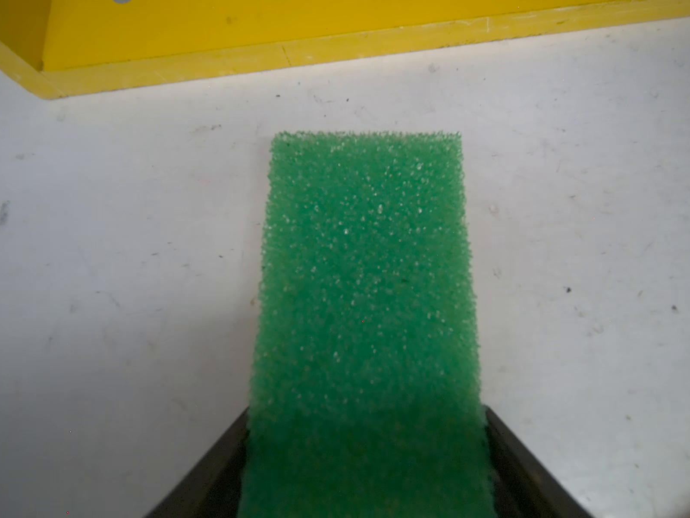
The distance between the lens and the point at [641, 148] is 11.6 cm.
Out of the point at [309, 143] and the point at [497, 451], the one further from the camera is the point at [309, 143].
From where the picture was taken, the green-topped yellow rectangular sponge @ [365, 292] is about 9.1 cm away.
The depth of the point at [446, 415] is 8.2 cm.
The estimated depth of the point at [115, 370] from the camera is 11.0 cm.
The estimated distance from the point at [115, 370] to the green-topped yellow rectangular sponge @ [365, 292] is 9.3 cm.
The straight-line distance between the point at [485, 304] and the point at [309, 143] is 8.5 cm.
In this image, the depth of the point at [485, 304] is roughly 10.6 cm.
